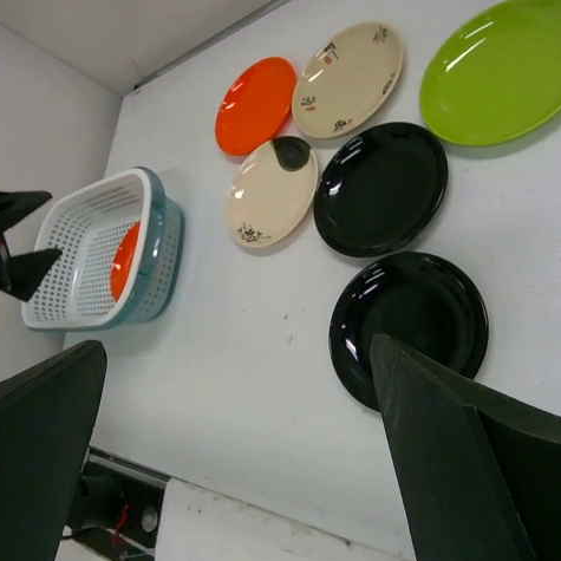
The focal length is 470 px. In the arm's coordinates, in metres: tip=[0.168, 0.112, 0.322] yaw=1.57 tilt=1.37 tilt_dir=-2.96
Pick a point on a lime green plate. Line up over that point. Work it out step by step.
Lime green plate: pixel (513, 70)
Going straight down, the gripper lands at: (510, 432)
Offset right in the image ≈ 0.076 m
Offset up in the image ≈ 0.312 m
Image right, in the arm's axes = (cos(yaw), sin(yaw)) = (cos(1.57), sin(1.57)) = (0.001, 1.000)
Image up, in the arm's axes = (-sin(yaw), cos(yaw)) = (-1.000, 0.001)
Move = offset right × image right + offset up × image up = 0.076 × (0.001, 1.000) + 0.312 × (-1.000, 0.001) = (-0.312, 0.076) m
Goal = tip + move = (0.168, 0.112) + (-0.312, 0.076) = (-0.144, 0.188) m
Length of the move = √((-0.312)² + 0.076²) = 0.321 m
Lined up to begin with (within 0.02 m)? 0.321 ≥ 0.02, so no
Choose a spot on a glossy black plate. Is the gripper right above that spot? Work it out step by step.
Glossy black plate: pixel (382, 187)
Going straight down, the gripper lands at: (510, 432)
Offset right in the image ≈ -0.066 m
Offset up in the image ≈ 0.250 m
Image right, in the arm's axes = (cos(yaw), sin(yaw)) = (cos(1.57), sin(1.57)) = (0.001, 1.000)
Image up, in the arm's axes = (-sin(yaw), cos(yaw)) = (-1.000, 0.001)
Move = offset right × image right + offset up × image up = -0.066 × (0.001, 1.000) + 0.250 × (-1.000, 0.001) = (-0.250, -0.066) m
Goal = tip + move = (0.168, 0.112) + (-0.250, -0.066) = (-0.082, 0.046) m
Length of the move = √((-0.250)² + (-0.066)²) = 0.259 m
Lined up (within 0.02 m)? 0.259 ≥ 0.02, so no
